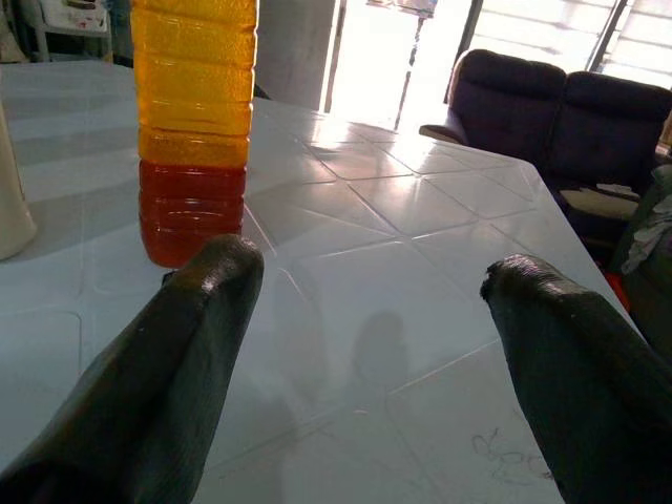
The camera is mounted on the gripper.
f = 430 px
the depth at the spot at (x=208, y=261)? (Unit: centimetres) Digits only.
8.0
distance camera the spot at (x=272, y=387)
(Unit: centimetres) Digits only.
17.2
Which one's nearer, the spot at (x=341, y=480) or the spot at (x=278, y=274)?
spot at (x=341, y=480)
